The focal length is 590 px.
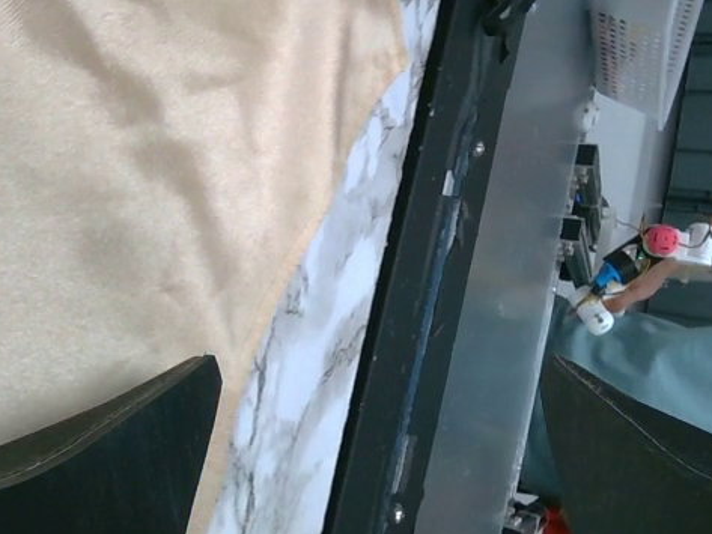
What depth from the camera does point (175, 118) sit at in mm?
159

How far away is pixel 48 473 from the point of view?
81 mm

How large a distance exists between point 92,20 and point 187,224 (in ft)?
0.181

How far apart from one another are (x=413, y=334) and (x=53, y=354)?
0.760 ft

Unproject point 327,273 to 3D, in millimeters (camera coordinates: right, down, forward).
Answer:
(-11, 3, 245)

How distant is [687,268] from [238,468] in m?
0.785

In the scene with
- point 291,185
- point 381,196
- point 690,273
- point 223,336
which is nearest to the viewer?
point 223,336

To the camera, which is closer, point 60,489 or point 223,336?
point 60,489

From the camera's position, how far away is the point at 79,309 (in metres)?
0.141

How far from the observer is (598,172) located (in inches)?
33.44

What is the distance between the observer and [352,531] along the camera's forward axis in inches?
12.01

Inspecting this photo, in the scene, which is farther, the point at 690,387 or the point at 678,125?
the point at 678,125

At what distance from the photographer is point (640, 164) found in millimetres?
2207

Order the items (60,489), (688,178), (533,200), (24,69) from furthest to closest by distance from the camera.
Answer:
(688,178), (533,200), (24,69), (60,489)

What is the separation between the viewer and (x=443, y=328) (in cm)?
38.5

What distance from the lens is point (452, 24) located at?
0.338 m

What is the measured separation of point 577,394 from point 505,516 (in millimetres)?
696

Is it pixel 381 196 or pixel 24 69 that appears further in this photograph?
pixel 381 196

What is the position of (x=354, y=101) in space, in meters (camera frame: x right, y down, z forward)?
(0.000, -0.066, 0.238)

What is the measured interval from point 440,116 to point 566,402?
24.6cm

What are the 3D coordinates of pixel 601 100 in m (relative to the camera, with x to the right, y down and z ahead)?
(0.373, -0.254, 0.880)

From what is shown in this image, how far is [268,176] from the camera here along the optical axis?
198 mm

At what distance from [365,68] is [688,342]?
830 millimetres
